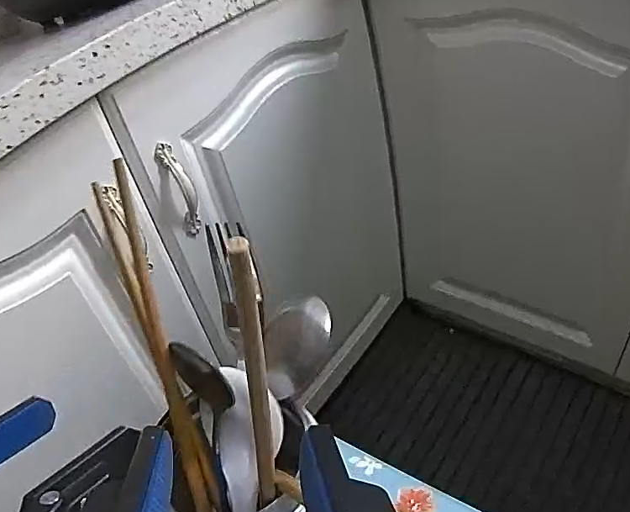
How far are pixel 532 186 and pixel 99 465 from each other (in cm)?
72.1

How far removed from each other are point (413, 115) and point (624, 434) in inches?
26.63

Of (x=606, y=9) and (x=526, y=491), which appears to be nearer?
(x=606, y=9)

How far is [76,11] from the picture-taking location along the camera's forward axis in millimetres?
515

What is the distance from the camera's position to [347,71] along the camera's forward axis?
0.697 meters

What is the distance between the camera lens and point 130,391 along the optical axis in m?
0.515

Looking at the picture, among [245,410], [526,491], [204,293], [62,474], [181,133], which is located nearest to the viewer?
[62,474]

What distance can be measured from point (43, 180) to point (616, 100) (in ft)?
2.131

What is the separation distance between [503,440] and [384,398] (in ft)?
0.795

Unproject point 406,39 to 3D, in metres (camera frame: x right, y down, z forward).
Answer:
(0.141, -0.311, 0.698)

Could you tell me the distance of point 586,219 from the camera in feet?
2.298

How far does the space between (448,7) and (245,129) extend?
1.083 ft

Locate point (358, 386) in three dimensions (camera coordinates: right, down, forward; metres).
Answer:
(0.087, 0.247, 0.973)

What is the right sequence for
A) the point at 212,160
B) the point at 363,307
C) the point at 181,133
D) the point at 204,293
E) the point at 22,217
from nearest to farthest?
the point at 22,217 < the point at 181,133 < the point at 212,160 < the point at 204,293 < the point at 363,307

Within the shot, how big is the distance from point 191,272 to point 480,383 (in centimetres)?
64.4

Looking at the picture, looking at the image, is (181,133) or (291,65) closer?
(181,133)

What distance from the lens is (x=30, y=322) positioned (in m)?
0.395

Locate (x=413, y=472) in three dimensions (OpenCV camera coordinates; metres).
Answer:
(0.180, 0.364, 0.825)

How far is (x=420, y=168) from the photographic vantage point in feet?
2.761

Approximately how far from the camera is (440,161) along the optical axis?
2.657 ft

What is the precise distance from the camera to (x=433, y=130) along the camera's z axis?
0.777m

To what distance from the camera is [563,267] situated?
30.68 inches

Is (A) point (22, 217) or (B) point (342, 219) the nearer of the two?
(A) point (22, 217)
